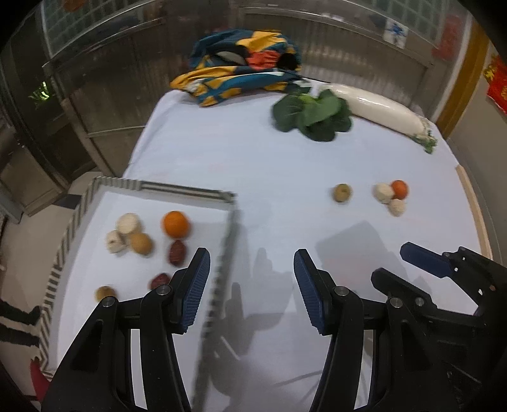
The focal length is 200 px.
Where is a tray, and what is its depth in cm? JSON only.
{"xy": [150, 201], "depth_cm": 24.3}
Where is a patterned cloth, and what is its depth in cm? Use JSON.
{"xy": [231, 62], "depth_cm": 41.2}
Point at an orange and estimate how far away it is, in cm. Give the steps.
Pixel: (175, 222)
Edges: (165, 214), (187, 235)
Size in the image = √((187 − 165)² + (235 − 214)²) = 30 px
Physical size ≈ 3.3 cm
Distance from the camera = focal length × physical size ÷ size in the image = 200 × 3.3 ÷ 30 = 22.0 cm
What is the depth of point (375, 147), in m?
0.312
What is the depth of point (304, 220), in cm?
23.2
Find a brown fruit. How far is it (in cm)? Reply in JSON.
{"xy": [176, 255], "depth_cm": 19.1}
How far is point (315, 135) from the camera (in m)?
0.310
